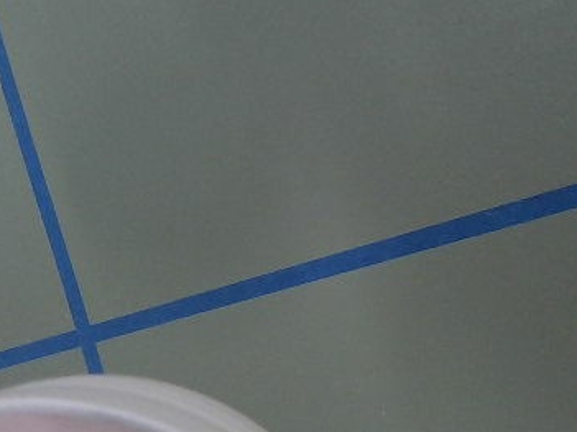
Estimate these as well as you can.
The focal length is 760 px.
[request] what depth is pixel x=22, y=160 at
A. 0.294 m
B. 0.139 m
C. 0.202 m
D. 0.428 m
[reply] D.
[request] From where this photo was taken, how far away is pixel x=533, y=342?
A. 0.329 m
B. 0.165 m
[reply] A.
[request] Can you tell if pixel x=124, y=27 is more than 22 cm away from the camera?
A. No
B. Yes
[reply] B.
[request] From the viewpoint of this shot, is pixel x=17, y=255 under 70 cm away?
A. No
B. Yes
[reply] B.
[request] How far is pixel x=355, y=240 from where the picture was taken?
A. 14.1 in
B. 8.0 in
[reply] A.
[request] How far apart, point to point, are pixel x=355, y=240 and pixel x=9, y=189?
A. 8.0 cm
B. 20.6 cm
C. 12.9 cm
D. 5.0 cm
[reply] B.
